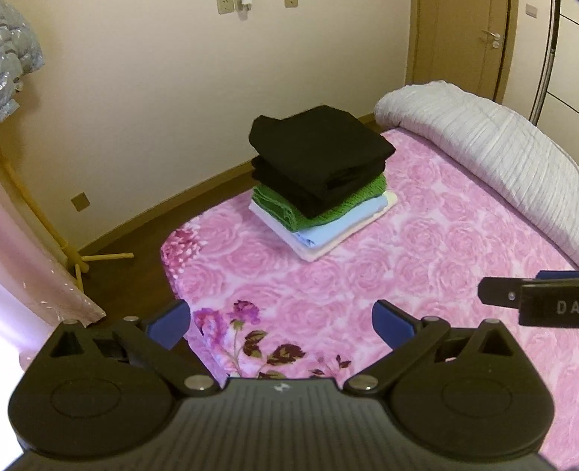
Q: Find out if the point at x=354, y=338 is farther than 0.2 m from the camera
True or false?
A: true
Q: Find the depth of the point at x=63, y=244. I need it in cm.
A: 99.6 cm
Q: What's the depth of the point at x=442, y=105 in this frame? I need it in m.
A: 0.910 m
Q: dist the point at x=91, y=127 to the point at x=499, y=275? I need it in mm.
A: 1673 mm
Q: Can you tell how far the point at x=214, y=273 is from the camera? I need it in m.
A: 0.600 m
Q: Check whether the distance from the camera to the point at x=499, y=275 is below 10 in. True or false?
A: false
